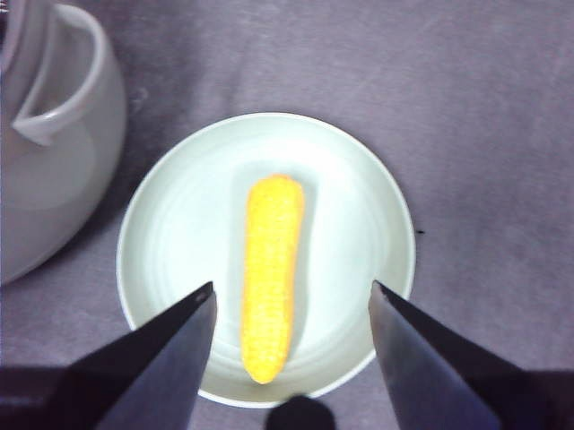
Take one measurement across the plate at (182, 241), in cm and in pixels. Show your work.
Actual size ~ 19.8 cm
Edges: (165, 156), (373, 358)
Size in the image = sqrt((373 - 165)**2 + (358 - 156)**2) = 290 px
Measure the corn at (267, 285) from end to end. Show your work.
Actual size ~ 13.3 cm
Edges: (258, 381), (278, 175)
Size in the image = sqrt((278 - 258)**2 + (381 - 175)**2) = 207 px
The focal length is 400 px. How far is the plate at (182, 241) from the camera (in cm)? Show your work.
Depth = focal length * actual size / size in the image = 400 * 19.8 / 290 = 27.3 cm
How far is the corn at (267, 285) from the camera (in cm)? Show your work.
Depth = focal length * actual size / size in the image = 400 * 13.3 / 207 = 25.7 cm
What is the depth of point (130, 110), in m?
0.332
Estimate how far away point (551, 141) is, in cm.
31.1
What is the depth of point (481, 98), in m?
0.322
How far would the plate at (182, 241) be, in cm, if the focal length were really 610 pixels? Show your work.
Depth = focal length * actual size / size in the image = 610 * 19.8 / 290 = 41.6 cm
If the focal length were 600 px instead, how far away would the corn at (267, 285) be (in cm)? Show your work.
Depth = focal length * actual size / size in the image = 600 * 13.3 / 207 = 38.6 cm
